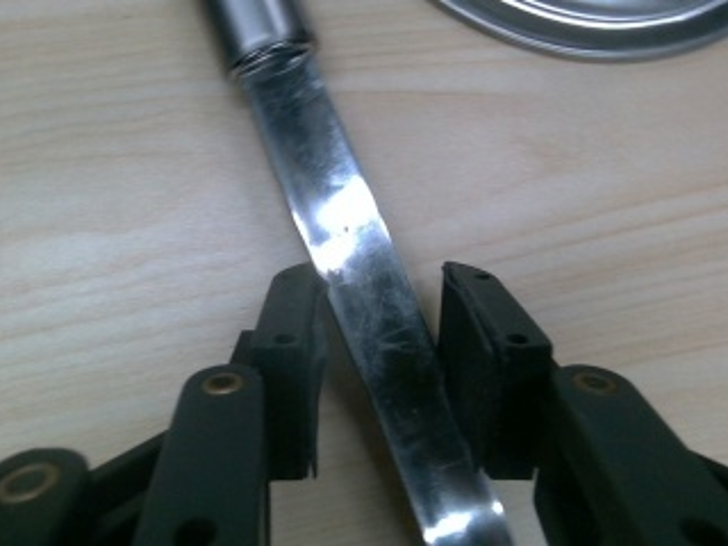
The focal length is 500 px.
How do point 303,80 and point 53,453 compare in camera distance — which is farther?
point 303,80

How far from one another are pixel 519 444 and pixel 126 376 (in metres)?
0.084

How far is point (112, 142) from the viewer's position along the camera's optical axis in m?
0.112

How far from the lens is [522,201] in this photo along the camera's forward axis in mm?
123

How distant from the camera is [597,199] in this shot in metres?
0.126

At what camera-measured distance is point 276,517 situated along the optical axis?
111 mm

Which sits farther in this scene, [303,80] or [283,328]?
[303,80]

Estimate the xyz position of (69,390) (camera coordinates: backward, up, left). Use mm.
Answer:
(-107, -26, 66)

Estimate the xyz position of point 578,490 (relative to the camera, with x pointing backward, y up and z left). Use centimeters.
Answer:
(-6.4, -2.7, -2.7)

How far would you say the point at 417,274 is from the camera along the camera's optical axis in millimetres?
119

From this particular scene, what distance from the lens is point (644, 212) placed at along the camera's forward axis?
127 mm

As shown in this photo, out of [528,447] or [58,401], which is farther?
[58,401]

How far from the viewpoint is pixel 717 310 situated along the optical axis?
0.419ft

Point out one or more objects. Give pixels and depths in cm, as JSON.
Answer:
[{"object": "long flat handle", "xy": [369, 299], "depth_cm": 9.3}]

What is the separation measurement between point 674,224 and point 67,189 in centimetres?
14.7

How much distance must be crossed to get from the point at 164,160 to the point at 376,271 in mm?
59

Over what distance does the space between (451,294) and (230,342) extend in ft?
0.173

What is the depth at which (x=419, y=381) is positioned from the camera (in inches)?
3.63
